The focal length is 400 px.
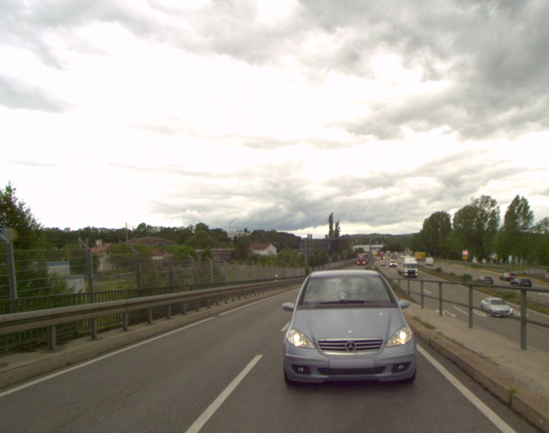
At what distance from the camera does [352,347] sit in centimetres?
470

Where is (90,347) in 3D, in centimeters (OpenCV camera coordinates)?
(-386, 286, 894)

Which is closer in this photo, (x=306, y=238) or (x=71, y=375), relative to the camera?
(x=71, y=375)

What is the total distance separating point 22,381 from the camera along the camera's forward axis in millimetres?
6354

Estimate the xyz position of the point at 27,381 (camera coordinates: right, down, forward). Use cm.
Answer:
(-371, 255, 644)

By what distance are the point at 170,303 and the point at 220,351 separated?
16.0 ft

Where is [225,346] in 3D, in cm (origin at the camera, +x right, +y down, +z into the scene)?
(-107, 298, 907)

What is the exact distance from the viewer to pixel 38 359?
7920 mm

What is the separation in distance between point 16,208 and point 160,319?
5063mm

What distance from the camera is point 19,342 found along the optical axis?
8.07 m

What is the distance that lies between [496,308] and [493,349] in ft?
108

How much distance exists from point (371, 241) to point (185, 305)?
185 ft

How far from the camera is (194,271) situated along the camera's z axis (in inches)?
716

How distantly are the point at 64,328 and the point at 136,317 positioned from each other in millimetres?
4270

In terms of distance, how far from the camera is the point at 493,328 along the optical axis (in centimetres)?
2792

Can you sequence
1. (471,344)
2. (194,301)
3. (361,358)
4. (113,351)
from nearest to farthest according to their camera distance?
(361,358) → (471,344) → (113,351) → (194,301)

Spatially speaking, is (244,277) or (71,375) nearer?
(71,375)

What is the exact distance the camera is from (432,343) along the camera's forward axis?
743cm

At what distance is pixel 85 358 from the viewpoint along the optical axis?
7878mm

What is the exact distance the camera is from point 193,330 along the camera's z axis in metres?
12.2

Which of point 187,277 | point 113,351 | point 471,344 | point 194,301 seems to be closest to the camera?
point 471,344

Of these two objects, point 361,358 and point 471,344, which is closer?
point 361,358

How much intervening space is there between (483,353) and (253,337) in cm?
591
